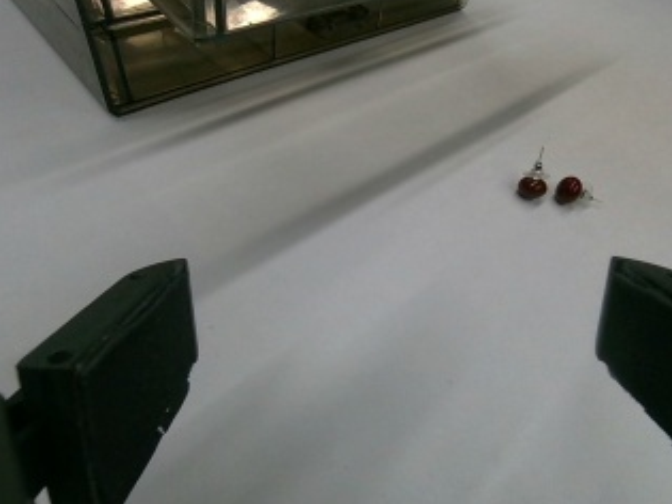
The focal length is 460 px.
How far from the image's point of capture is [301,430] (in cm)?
12.4

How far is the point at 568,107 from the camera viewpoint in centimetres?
24.5

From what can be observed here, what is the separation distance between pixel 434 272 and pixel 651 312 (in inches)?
3.55

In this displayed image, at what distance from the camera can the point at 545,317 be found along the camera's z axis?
156 mm

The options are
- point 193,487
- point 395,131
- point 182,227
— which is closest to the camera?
point 193,487

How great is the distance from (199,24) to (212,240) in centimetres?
7.1

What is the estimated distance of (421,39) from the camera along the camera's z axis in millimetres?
275

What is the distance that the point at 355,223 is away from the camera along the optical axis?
0.174 meters

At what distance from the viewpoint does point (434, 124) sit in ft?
0.723

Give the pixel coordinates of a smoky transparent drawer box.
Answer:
(214, 37)

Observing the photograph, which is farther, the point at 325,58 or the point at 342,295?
the point at 325,58

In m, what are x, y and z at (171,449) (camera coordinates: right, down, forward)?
(-0.042, 0.050, 0.118)

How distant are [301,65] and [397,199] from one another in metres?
0.104

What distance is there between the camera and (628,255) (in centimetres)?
17.9

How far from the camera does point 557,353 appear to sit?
0.148m

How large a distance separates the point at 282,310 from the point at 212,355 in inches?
1.00

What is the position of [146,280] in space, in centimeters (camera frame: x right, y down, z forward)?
(-3.3, 0.5, 8.0)

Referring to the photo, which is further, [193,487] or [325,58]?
[325,58]
